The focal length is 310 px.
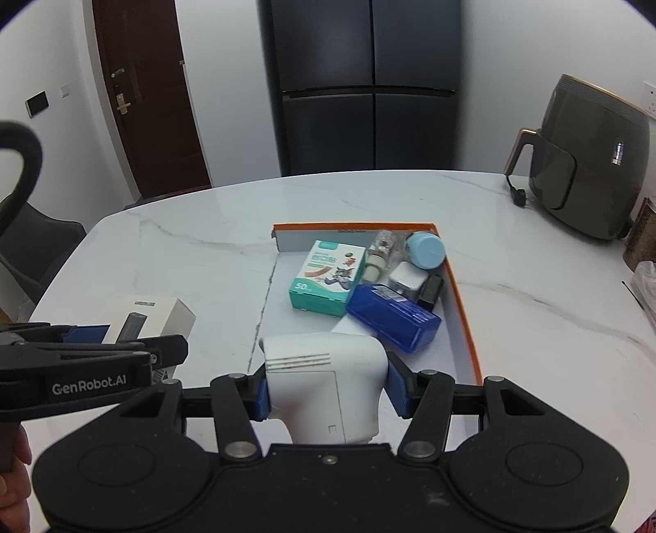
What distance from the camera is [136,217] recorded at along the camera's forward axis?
614 millimetres

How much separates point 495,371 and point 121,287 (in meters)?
0.57

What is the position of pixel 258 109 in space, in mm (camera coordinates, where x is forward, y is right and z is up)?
(1150, -308, 779)

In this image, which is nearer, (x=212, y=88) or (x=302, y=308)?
(x=302, y=308)

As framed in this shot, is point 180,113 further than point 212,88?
Yes

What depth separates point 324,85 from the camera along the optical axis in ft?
3.68

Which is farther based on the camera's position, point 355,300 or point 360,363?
point 355,300

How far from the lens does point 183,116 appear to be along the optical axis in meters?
1.82

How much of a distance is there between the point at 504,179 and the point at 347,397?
73.1 cm

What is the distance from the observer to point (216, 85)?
104.0 cm

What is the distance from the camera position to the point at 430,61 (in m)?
1.04

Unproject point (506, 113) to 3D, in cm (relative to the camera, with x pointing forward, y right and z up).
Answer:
(89.9, 68.2, 67.6)

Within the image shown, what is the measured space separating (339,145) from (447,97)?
1.892 ft

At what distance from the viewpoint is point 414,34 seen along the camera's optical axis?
37.40 inches

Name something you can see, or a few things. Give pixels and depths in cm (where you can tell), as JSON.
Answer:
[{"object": "black refrigerator", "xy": [365, 86], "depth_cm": 113.2}, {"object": "blue case", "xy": [392, 316], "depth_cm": 29.5}, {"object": "light blue cylinder", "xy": [427, 249], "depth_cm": 35.1}, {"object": "teal plaster box", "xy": [326, 277], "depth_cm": 36.9}, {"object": "dark air fryer", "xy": [591, 164]}, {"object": "dark chair", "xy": [33, 242]}]

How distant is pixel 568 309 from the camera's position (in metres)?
0.34

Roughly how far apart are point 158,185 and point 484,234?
2548 mm

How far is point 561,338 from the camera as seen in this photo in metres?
0.31
